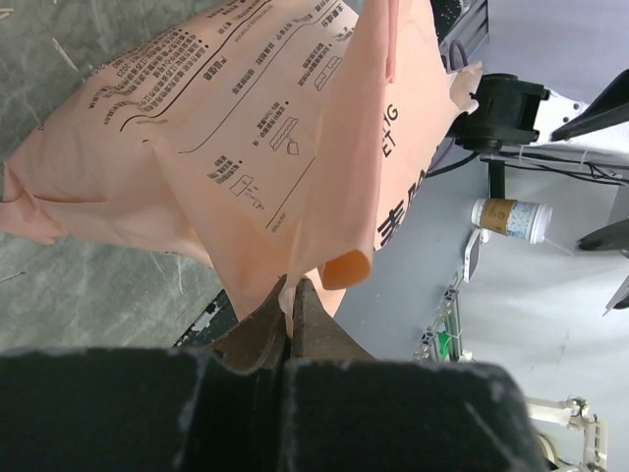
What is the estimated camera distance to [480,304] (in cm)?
138.1

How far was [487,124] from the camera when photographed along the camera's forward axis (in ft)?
1.39

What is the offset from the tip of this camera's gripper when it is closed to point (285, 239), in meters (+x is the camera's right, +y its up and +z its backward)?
(-0.005, 0.017, -0.003)

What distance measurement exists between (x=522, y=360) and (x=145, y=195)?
1.64 metres

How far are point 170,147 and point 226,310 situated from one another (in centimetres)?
21.0

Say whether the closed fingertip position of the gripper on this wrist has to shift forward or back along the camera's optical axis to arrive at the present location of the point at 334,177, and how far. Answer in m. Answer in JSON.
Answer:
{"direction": "back", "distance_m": 0.028}

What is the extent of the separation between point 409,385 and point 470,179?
846 millimetres

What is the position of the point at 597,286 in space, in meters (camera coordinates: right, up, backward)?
(0.793, -0.134, -1.063)

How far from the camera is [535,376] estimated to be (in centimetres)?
149.3

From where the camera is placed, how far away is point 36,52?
7.87 inches

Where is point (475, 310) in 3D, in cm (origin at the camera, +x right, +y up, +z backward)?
(60.2, -26.6, -142.4)

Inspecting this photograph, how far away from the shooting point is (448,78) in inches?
7.51

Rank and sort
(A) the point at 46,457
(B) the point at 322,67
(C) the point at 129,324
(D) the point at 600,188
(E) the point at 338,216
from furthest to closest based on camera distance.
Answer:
1. (D) the point at 600,188
2. (C) the point at 129,324
3. (B) the point at 322,67
4. (E) the point at 338,216
5. (A) the point at 46,457

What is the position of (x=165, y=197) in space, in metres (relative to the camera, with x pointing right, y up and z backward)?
(-0.067, 0.019, -0.175)

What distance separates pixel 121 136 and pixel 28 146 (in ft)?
0.21

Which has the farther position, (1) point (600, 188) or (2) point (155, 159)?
(1) point (600, 188)

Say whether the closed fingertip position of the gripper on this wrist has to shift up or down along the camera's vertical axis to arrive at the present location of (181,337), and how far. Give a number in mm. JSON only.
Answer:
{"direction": "down", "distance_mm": 64}

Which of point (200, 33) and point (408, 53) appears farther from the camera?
point (200, 33)

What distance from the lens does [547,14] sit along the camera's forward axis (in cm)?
60.9

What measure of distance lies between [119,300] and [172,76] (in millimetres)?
160

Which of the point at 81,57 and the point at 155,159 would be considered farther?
the point at 81,57

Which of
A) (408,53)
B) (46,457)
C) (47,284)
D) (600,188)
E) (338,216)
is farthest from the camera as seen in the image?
(600,188)

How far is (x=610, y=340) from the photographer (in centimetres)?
117.5

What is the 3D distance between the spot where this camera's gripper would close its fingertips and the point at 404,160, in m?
0.07

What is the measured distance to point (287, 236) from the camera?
0.15 metres

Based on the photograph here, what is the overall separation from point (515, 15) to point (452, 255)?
0.45 meters

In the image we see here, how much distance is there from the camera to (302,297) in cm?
11.7
